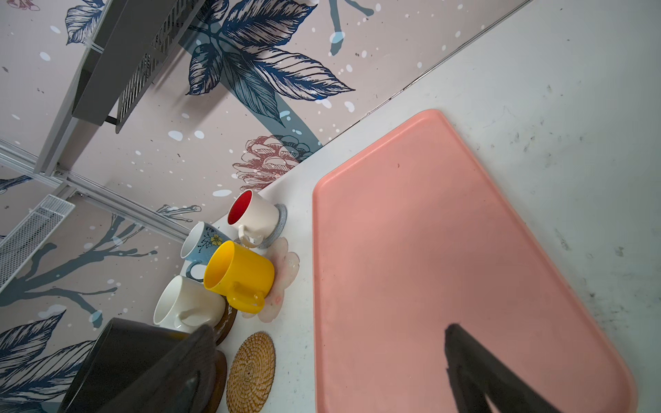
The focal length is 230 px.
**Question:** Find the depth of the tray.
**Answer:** 27.7 centimeters

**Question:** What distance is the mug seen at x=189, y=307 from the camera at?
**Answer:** 41.5 centimeters

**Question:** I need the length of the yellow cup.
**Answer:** 12.0 centimeters

